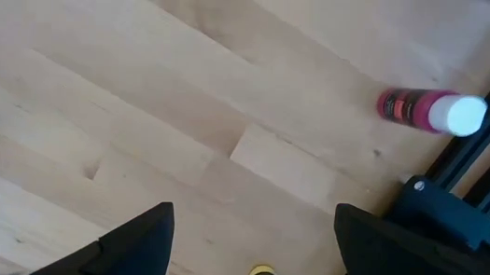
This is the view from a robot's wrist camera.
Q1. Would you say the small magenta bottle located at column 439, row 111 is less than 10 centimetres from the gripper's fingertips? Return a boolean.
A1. false

